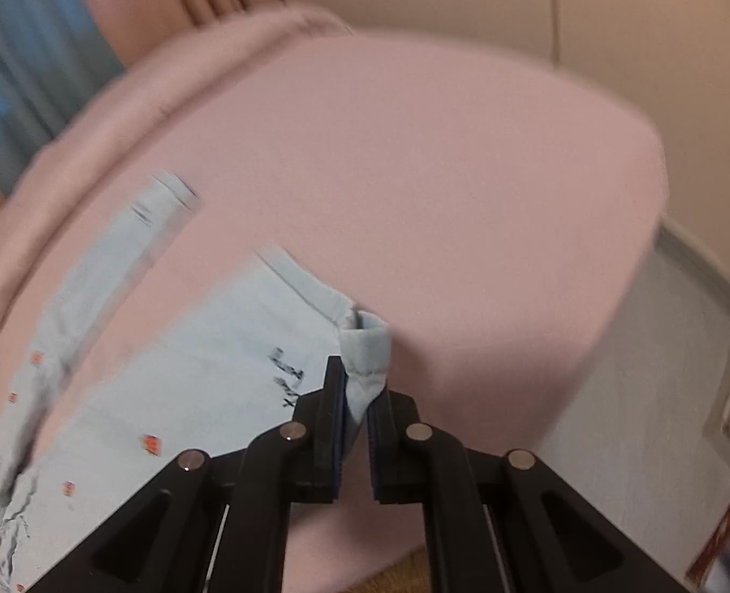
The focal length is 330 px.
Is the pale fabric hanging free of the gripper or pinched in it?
The fabric is pinched between the two jaws of the gripper.
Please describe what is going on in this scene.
A black two-jaw gripper is holding the edge of a pale blue piece of fabric with small orange patches and dark markings. The fabric lies on a pink cloth-like surface with a rounded edge. A grey floor and a beige panel are visible beyond it.
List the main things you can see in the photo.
Black gripper, pale blue fabric, pink surface, grey floor, beige panel
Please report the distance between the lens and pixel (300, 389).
16.9cm
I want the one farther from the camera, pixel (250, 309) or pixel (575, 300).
pixel (250, 309)
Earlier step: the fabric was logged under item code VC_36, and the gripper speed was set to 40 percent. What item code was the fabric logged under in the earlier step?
The fabric was logged under item code VC_36.
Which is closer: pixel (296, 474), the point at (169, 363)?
pixel (296, 474)
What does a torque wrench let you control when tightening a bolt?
How much turning force is applied
